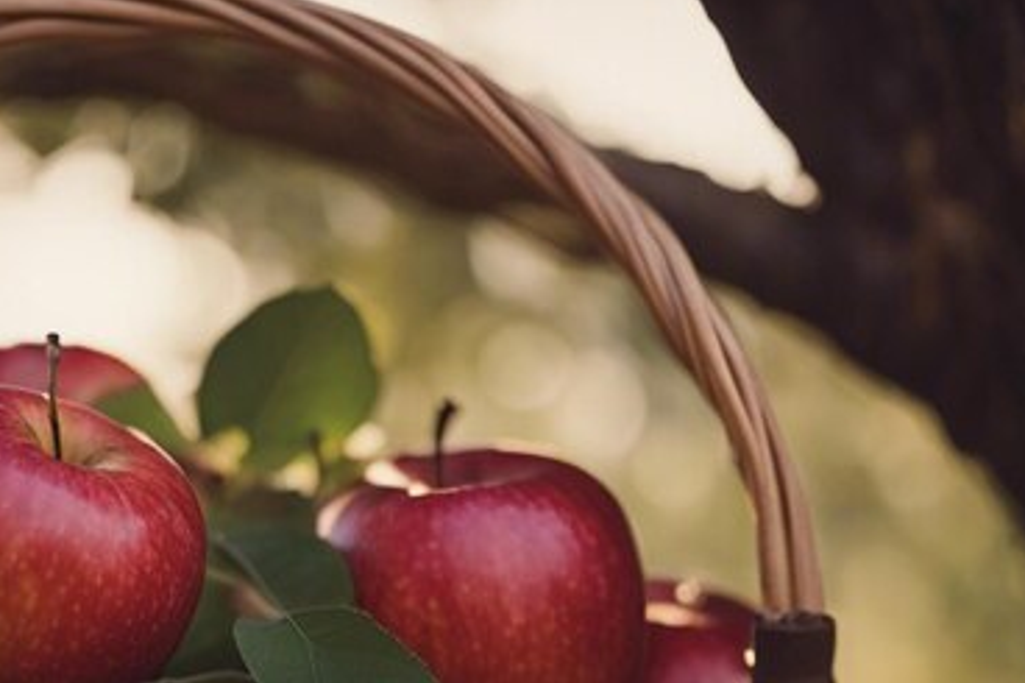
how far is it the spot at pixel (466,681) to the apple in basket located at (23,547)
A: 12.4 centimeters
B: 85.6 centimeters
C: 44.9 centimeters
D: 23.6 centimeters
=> A
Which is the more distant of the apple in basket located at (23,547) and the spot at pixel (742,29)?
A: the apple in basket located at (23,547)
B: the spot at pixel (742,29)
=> B
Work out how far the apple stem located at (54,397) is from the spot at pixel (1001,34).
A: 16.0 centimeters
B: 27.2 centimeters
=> B
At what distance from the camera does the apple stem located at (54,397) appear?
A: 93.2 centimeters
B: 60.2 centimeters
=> B
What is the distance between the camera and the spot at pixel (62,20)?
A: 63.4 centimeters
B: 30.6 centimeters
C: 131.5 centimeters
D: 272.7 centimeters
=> A
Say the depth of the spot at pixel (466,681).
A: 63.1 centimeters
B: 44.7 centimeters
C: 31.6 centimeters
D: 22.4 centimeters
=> A
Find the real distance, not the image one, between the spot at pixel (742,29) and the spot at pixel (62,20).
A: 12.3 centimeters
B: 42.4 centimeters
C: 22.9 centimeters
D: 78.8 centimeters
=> C
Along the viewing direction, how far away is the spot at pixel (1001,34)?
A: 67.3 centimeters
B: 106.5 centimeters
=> A
